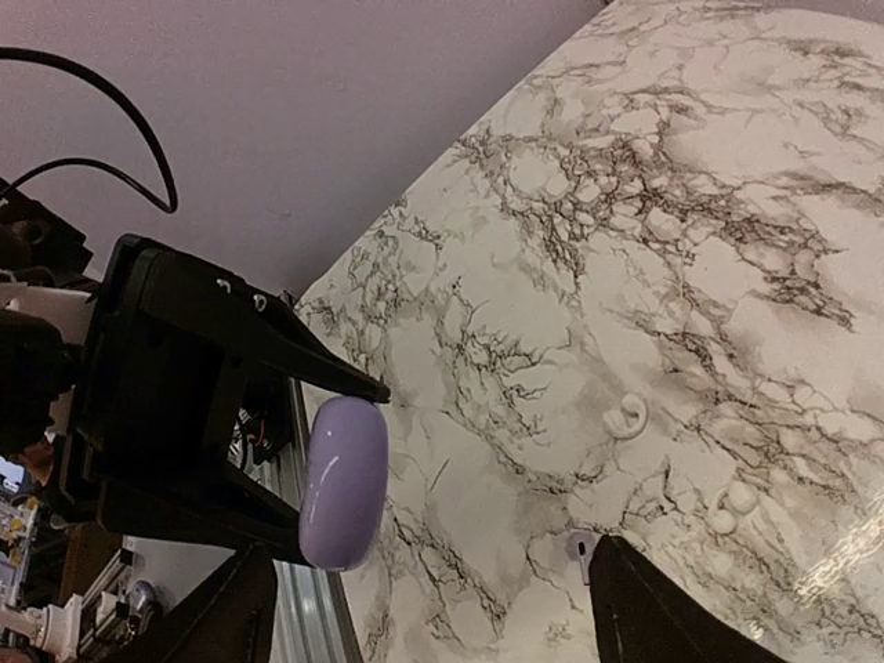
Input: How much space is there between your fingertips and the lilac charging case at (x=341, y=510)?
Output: 26 mm
